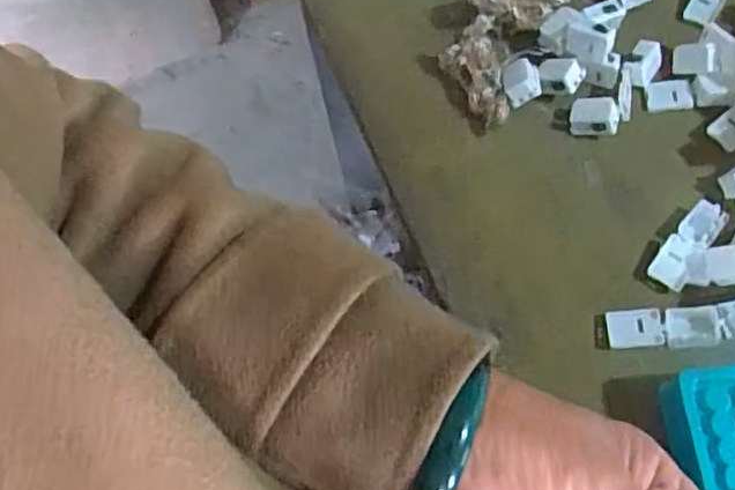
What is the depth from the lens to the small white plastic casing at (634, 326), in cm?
37.1
